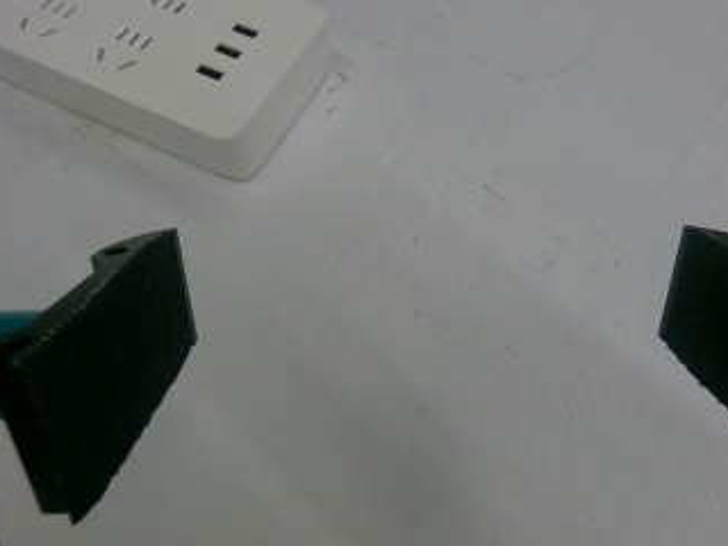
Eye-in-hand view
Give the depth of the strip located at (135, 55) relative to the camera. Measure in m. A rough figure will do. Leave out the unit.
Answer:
0.22
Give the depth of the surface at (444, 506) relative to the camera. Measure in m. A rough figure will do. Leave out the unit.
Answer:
0.17
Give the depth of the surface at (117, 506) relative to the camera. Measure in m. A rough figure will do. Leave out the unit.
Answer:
0.17
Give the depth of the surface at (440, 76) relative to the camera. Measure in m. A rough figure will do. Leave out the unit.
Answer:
0.25
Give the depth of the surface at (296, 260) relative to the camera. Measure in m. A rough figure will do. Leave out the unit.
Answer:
0.21
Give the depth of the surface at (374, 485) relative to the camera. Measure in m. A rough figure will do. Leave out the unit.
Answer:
0.17
